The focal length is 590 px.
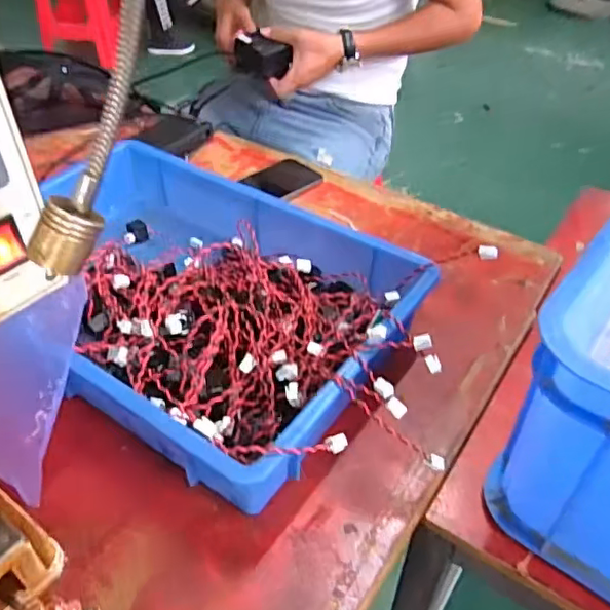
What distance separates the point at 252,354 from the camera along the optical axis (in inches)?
19.77

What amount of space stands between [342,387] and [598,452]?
0.18 meters

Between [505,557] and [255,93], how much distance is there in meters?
0.95

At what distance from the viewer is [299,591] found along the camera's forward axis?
41.5 cm

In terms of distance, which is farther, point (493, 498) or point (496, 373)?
point (496, 373)

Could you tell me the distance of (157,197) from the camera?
721 millimetres

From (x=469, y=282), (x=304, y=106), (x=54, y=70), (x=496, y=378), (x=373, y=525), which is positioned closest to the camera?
(x=373, y=525)

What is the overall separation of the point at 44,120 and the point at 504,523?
924 mm

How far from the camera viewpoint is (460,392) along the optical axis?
544mm

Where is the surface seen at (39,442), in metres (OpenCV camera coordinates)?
(-0.205, 0.106, 0.455)

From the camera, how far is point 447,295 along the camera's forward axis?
650 millimetres

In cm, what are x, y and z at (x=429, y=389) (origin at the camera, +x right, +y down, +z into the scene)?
(11.6, 7.9, 54.8)

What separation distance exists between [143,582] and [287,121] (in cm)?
88.2

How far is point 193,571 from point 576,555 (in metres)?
0.28

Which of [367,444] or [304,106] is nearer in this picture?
[367,444]

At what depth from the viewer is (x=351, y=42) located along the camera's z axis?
1.00m

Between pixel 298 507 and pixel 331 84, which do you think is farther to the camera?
pixel 331 84

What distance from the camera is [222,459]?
1.341 ft

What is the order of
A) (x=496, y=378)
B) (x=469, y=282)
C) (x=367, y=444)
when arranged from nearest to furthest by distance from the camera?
(x=367, y=444), (x=496, y=378), (x=469, y=282)

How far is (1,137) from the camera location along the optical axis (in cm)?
29.7

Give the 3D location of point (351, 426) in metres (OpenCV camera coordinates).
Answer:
(0.040, 0.103, 0.502)

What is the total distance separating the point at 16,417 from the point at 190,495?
0.15m

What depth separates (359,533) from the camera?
17.54 inches
